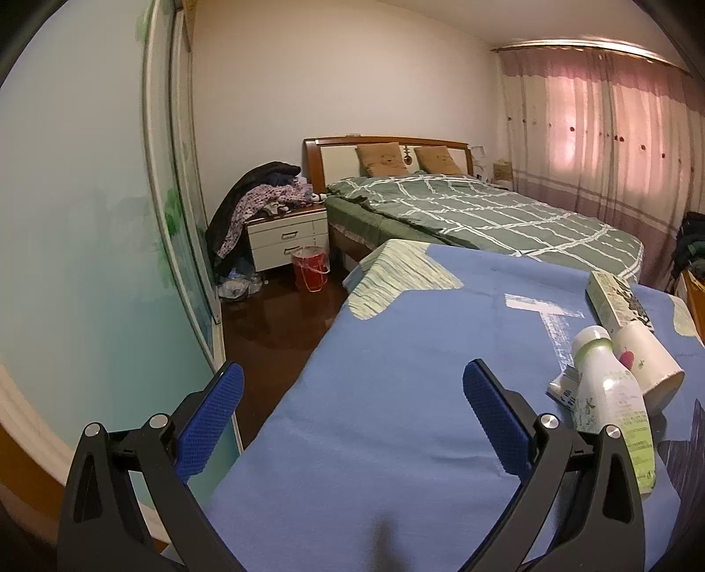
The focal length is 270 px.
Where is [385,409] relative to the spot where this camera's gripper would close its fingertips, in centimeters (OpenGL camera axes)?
(2.6, -5.3, -5.4)

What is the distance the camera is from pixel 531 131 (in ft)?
7.502

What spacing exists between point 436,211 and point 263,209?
44.46 inches

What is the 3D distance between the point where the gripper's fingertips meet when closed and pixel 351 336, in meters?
0.130

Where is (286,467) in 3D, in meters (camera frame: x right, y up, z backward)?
(-0.041, -0.114, -0.144)

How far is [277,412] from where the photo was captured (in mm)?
184

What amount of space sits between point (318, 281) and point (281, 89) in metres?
1.616

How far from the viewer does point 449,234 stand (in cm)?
106.9

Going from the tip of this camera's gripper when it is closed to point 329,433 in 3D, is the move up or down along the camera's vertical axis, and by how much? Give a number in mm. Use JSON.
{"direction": "down", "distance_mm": 64}

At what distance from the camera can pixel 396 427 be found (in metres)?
0.170

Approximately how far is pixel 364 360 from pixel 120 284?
39.8 cm

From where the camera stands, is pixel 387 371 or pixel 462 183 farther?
pixel 462 183

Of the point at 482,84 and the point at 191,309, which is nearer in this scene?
the point at 191,309

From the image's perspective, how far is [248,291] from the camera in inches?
73.49

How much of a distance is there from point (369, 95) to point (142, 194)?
7.467 ft

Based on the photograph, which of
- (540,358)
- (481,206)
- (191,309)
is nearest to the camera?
(540,358)

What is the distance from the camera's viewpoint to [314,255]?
5.993 ft

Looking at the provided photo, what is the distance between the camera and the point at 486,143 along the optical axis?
273.2 cm

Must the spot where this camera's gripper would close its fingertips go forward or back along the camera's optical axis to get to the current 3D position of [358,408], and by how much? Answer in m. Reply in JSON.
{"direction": "forward", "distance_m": 0.055}

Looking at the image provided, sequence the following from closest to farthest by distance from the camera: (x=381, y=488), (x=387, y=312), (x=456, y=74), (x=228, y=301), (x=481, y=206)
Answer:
(x=381, y=488), (x=387, y=312), (x=481, y=206), (x=228, y=301), (x=456, y=74)

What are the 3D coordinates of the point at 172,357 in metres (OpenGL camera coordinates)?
(-0.403, -0.154, -0.506)

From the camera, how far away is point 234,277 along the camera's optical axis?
5.968ft

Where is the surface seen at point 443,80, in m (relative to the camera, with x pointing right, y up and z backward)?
(1.019, 2.288, -2.164)

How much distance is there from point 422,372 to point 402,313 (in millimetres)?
87

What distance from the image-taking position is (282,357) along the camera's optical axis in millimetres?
1346

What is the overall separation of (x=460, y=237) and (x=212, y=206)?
1.838 metres
